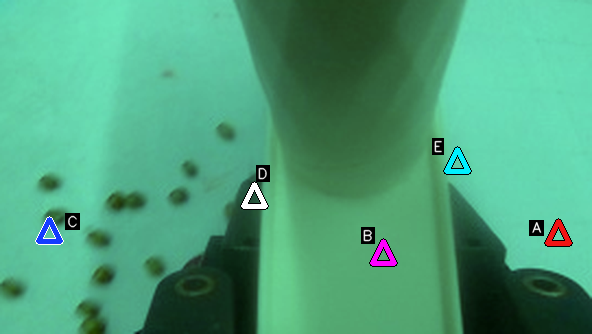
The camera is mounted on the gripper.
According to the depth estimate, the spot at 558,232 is 0.166 metres from the camera.
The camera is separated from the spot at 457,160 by 0.172 metres.
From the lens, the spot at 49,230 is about 0.128 metres away.
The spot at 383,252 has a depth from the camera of 0.077 metres.
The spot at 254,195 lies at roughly 0.097 metres from the camera.
